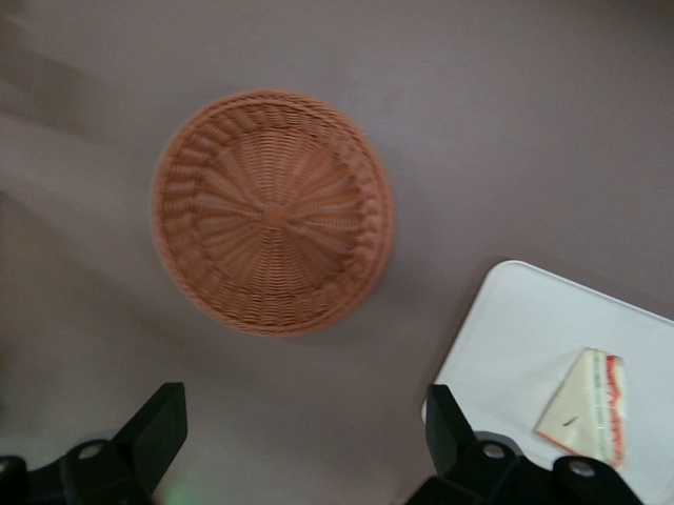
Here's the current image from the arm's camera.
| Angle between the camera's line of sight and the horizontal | 78 deg |
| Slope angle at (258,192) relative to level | 4 deg |
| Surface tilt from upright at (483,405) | 90 deg |
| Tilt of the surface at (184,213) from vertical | 44 deg |
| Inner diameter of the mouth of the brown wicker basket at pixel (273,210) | 0.276 metres |
